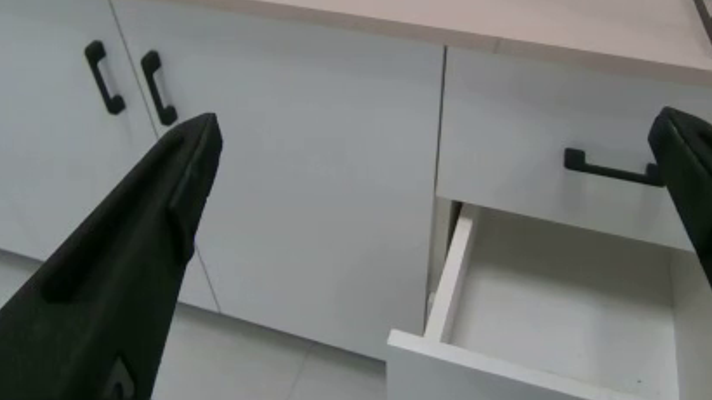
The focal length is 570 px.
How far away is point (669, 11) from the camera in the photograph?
0.528 m

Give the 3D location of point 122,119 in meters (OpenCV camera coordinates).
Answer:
(-0.305, -0.107, 0.771)

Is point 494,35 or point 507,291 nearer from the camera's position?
point 494,35

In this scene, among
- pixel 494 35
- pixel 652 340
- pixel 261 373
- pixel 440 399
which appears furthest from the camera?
pixel 261 373

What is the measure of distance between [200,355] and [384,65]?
0.751 meters

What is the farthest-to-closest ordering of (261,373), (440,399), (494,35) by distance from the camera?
(261,373), (440,399), (494,35)

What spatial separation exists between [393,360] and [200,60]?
1.281 feet

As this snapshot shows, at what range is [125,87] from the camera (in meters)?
0.728

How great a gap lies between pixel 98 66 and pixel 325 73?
29.2 cm

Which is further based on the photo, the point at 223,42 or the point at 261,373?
the point at 261,373

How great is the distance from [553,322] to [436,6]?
0.451 m

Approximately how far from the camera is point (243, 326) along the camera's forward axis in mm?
1137

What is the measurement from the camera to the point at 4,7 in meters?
0.702

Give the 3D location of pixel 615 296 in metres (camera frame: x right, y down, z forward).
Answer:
(0.361, 0.134, 0.773)

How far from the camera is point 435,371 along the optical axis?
0.558 m

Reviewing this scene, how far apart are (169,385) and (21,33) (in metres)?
0.652

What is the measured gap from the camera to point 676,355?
71.2 centimetres

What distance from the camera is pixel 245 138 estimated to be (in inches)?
28.29

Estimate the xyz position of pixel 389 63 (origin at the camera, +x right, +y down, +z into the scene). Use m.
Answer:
(0.035, -0.138, 0.573)

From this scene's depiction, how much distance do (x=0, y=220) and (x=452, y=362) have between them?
0.910 m

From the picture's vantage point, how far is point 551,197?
2.052ft

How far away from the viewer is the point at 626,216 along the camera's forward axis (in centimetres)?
61.0

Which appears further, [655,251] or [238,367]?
[238,367]
